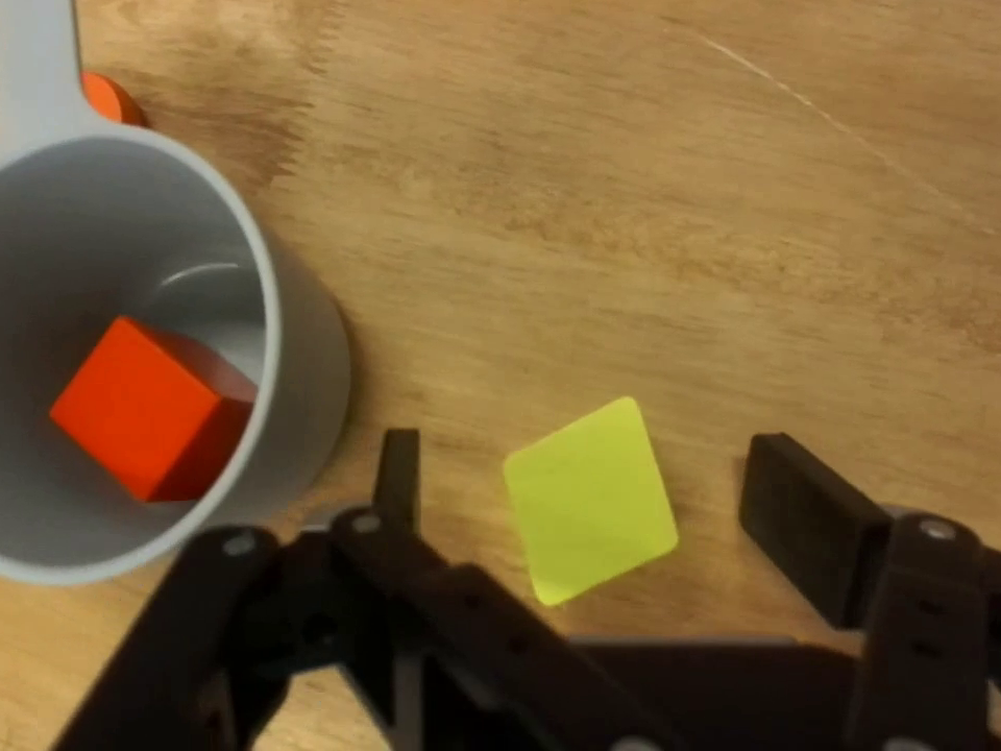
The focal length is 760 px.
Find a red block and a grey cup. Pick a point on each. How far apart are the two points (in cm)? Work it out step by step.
Red block: at (131, 407), depth ≈ 15.8 cm
Grey cup: at (307, 365), depth ≈ 14.6 cm
Offset across the image ≈ 3.9 cm
Depth offset = 15.8 − 14.6 = 1.2 cm
Straight-line distance = √(offset across the image² + depth offset²) = √(3.9² + 1.2²) = 4.1 cm
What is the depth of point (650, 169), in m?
0.181
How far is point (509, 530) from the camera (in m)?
0.178
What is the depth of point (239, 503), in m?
0.134
